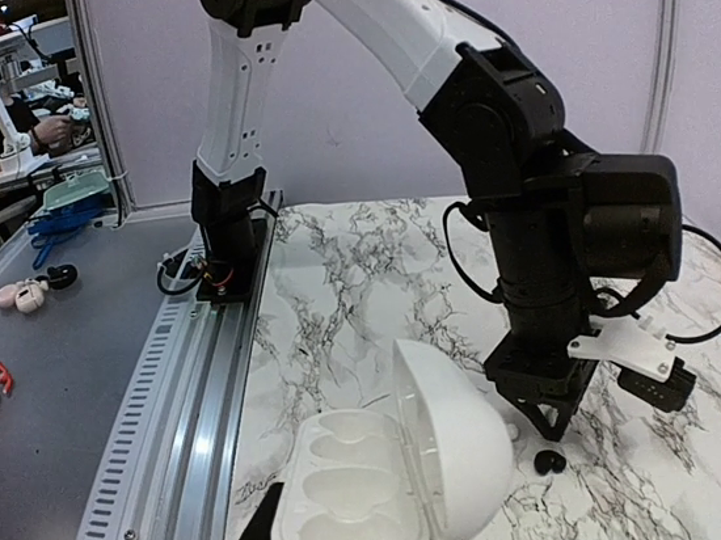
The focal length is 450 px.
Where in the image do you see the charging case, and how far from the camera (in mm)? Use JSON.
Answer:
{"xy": [357, 500], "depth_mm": 71}

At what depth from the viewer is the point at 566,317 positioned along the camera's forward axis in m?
0.278

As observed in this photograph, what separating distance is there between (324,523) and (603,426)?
0.370m

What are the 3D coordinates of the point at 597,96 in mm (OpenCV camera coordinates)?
(441, -321, 721)

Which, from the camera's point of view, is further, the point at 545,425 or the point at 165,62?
the point at 165,62

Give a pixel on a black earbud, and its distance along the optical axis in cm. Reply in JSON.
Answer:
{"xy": [548, 462], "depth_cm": 31.7}

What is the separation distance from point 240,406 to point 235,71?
1.021 ft

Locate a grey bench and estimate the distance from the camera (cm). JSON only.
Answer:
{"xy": [42, 395], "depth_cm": 39.6}

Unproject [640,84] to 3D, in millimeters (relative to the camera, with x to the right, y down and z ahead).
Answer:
(540, -356, 708)

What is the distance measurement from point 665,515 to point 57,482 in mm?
512

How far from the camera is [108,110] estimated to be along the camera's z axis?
66.3 cm

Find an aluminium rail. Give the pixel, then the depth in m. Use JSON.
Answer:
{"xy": [186, 395], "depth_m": 0.404}

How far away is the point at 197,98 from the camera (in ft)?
2.209

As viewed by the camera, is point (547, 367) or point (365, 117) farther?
point (365, 117)

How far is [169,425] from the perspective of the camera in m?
0.372

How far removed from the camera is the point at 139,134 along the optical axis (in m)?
0.695

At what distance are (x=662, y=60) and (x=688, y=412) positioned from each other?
26.48 inches

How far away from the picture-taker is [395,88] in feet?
2.314

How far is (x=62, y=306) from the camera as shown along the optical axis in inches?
20.84

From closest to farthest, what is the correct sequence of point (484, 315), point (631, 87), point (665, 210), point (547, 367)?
point (665, 210) → point (547, 367) → point (484, 315) → point (631, 87)

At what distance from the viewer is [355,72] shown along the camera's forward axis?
0.688m
